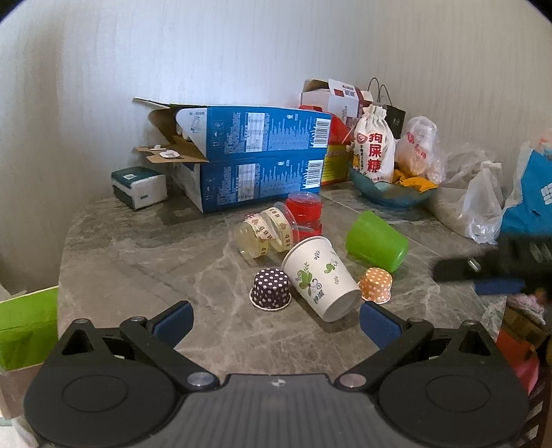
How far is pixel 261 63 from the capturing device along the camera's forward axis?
64.3 centimetres

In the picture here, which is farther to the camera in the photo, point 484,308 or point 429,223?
point 429,223

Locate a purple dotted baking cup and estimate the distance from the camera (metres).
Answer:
[271,289], 0.281 metres

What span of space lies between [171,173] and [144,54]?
1.086ft

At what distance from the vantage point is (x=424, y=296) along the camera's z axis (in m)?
0.323

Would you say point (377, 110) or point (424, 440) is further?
point (377, 110)

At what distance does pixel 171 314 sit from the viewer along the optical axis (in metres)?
0.109

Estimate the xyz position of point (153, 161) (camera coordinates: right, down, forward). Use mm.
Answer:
(-206, -141, 386)

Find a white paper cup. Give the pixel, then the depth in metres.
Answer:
[320,277], 0.265 metres

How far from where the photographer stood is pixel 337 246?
42.4 centimetres

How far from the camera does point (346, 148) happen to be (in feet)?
2.113

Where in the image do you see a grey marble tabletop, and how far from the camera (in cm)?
(138,262), 34.3 cm

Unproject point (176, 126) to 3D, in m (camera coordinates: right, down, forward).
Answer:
(-0.249, -0.298, 0.566)

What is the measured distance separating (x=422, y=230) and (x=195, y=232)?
1.551ft

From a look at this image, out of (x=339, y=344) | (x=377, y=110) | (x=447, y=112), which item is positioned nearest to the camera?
(x=339, y=344)

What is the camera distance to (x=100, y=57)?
0.374m

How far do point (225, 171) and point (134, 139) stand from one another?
0.300 meters

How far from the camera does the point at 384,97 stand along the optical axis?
0.903m

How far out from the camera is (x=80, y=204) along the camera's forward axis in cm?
51.5

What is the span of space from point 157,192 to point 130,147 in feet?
0.576
